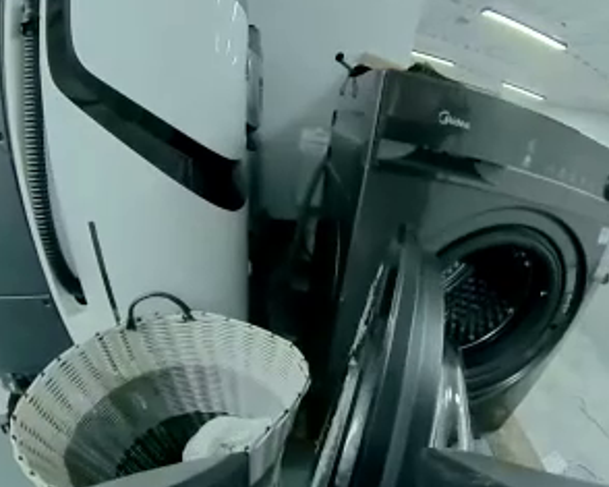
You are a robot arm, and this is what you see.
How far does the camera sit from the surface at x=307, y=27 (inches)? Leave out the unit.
64.6
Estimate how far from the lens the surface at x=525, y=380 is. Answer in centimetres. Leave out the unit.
66.3
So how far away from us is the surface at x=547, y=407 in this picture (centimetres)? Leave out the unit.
132.8
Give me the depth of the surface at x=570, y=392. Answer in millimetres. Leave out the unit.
1425
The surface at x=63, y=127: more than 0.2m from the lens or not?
yes
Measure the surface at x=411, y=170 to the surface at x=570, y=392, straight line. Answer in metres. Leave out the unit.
2.058
